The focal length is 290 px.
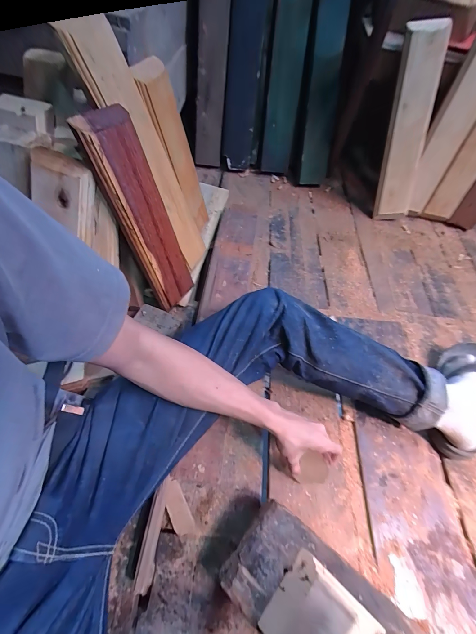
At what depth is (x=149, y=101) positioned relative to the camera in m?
0.570

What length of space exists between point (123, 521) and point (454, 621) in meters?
0.536

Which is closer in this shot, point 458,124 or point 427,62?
point 427,62

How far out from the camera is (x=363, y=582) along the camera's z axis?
41.0cm

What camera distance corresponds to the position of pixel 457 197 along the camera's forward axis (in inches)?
36.24

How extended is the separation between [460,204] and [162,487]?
115.8 centimetres

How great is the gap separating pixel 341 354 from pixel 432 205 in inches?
29.27

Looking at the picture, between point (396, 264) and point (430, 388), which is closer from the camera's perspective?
point (430, 388)

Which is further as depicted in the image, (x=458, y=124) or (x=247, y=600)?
(x=458, y=124)

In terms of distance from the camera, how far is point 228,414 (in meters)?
0.430

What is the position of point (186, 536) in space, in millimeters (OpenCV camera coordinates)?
(-88, 374, 494)

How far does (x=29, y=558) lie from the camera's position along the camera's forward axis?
11.53 inches

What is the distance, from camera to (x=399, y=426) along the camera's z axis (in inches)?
24.05

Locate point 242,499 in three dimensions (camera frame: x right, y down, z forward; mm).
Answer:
(9, 335, 531)

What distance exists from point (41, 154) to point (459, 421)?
0.882 meters

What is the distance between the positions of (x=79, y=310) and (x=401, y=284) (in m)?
0.850

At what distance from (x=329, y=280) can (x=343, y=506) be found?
550 millimetres

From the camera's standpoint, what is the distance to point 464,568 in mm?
491

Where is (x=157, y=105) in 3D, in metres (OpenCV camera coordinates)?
(-0.161, -0.424, 0.581)

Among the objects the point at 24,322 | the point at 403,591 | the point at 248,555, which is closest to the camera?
the point at 24,322

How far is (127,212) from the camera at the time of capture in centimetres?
52.6

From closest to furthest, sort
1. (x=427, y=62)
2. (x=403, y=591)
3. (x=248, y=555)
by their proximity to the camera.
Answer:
(x=248, y=555) → (x=403, y=591) → (x=427, y=62)

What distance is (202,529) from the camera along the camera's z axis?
19.88 inches
